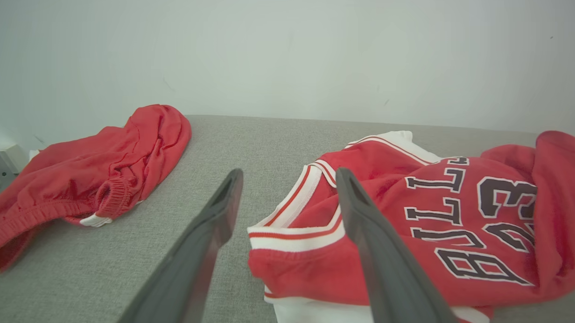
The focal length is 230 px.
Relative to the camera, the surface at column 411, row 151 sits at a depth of 0.290 m.
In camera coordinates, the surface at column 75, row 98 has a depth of 0.610 m.
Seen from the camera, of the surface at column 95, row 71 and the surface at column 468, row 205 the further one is the surface at column 95, row 71.
